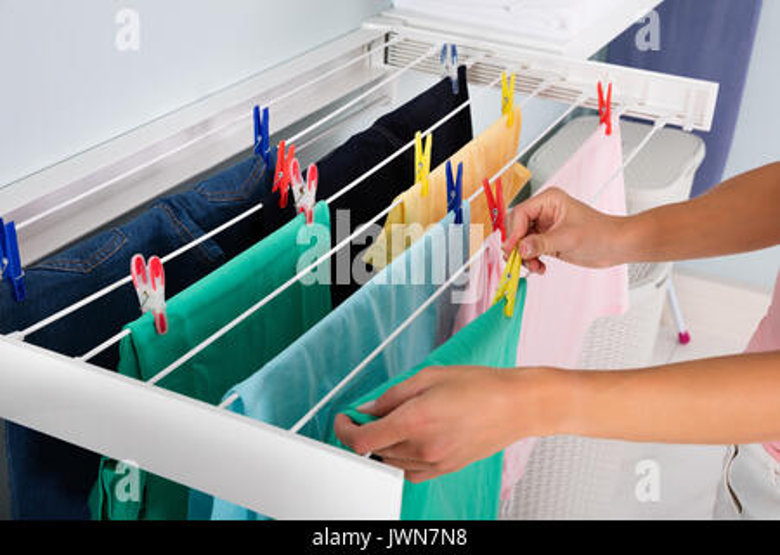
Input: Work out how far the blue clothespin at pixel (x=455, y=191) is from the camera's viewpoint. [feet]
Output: about 4.8 feet
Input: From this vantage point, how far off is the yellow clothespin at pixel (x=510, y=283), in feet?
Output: about 4.3 feet
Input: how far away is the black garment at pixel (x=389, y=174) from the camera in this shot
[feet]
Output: about 5.1 feet
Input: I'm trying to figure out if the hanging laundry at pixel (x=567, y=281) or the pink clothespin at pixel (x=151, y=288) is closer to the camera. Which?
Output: the pink clothespin
